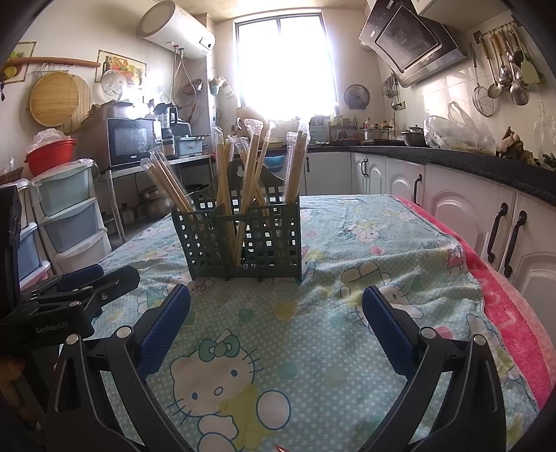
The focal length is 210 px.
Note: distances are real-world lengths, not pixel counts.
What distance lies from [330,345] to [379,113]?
2453 mm

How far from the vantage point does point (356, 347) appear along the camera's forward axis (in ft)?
0.535

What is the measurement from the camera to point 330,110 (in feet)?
6.837

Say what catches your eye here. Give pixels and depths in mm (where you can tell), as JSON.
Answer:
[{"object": "dark green lattice utensil holder", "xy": [243, 240], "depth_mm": 282}, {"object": "pink towel", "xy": [514, 313]}, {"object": "cartoon-cat tablecloth", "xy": [313, 365], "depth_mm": 155}]

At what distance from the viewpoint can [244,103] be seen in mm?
2212

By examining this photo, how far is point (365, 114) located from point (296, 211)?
7.533 feet

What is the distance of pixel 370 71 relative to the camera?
1749 millimetres

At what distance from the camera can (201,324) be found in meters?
0.214

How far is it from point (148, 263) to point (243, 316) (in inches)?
9.71

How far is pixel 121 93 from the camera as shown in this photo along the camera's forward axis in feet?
3.122

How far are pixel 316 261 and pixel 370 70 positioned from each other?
2.543 meters

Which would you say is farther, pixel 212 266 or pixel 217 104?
pixel 217 104

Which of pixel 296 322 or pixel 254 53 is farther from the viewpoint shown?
pixel 254 53

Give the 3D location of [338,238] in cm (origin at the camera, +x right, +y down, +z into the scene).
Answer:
(11.8, 1.8, 39.2)

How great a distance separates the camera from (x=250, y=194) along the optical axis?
262mm

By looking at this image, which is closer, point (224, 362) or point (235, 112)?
point (224, 362)

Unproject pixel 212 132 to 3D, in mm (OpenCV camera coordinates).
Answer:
(-680, -1018, 2034)

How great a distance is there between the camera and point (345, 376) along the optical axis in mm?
135
